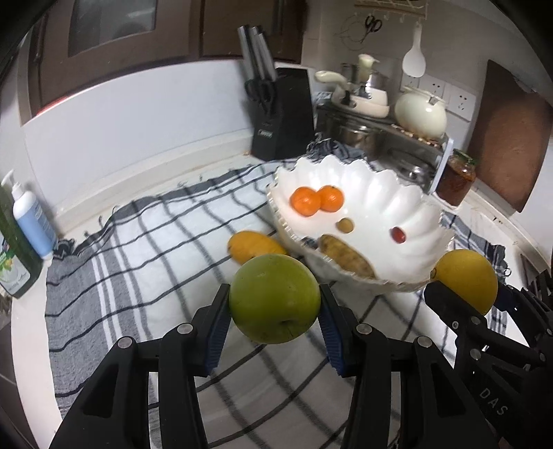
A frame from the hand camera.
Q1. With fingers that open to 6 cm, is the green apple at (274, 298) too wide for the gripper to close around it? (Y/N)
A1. N

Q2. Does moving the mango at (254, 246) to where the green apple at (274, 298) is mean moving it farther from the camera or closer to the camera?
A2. closer

